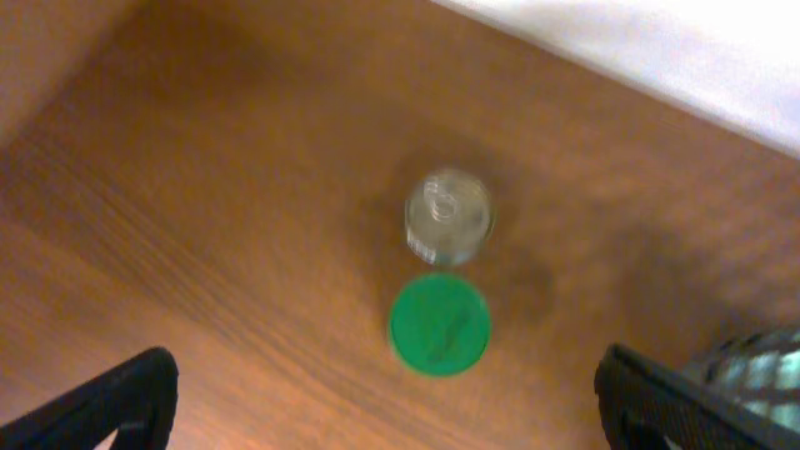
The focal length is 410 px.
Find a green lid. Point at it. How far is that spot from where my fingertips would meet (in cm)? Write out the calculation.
Where the fingertips would meet: at (396, 369), depth ≈ 9.5 cm
Green lid: at (440, 324), depth ≈ 26.6 cm
Forward = object depth - fingertip depth = 26.6 - 9.5 = 17.1 cm
Right of the fingertips ≈ 2.7 cm
Down from the fingertips ≈ 3.1 cm
Straight-line distance = √(forward² + right² + down²) = √(17.1² + 2.7² + 3.1²) = 17.6 cm
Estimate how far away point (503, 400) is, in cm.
32.8
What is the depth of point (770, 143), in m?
0.417
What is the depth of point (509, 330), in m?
0.346
